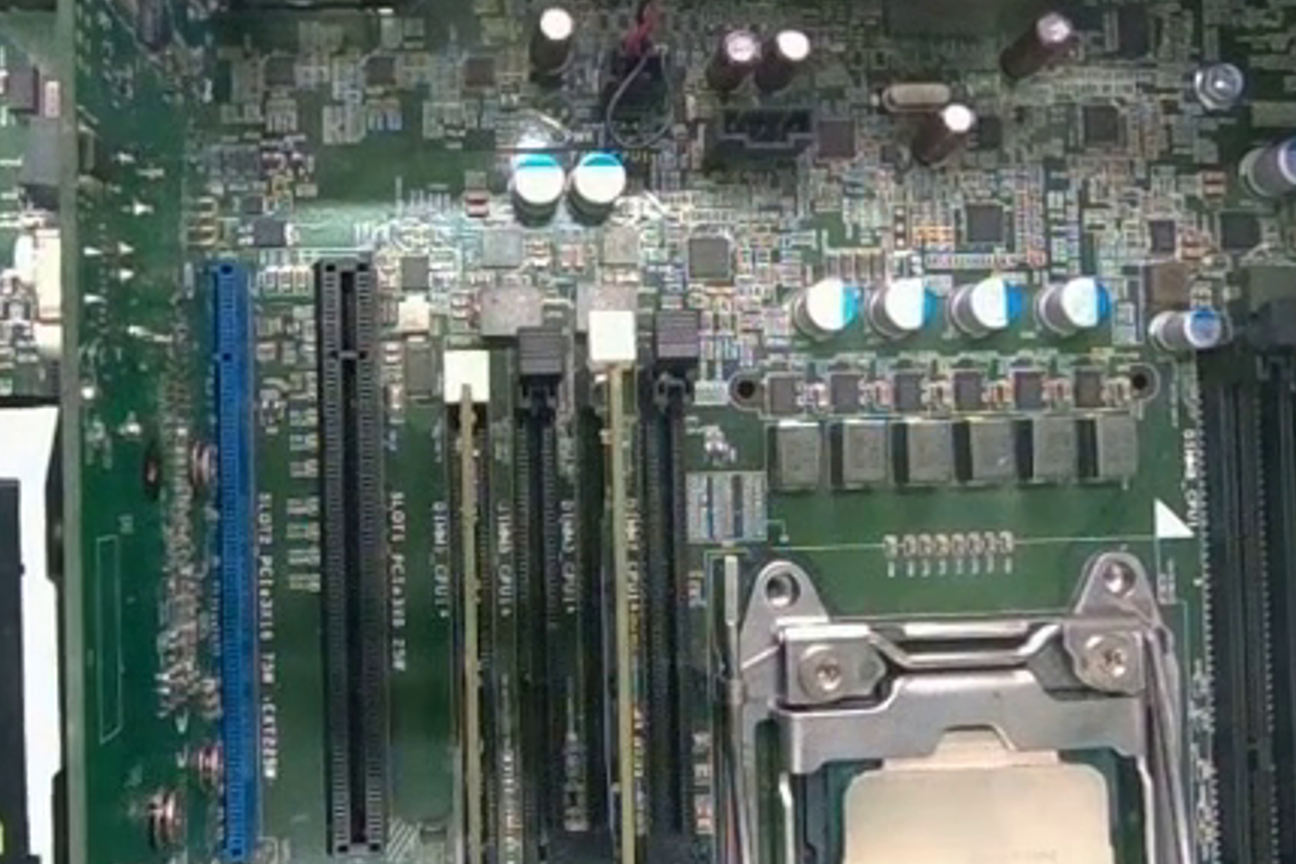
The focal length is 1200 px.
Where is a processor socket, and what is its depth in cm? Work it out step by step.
Position in the image: (980, 847)
Edge pixels: (731, 811), (1193, 802)
Span in the image = √((1193 - 731)² + (811 - 802)²) = 462 px
Real span ≈ 7.4 cm
Depth = focal length · real span / span in the image = 1200 · 7.4 / 462 = 19.2 cm
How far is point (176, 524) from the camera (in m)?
0.15
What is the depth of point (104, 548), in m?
0.12
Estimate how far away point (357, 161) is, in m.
0.19
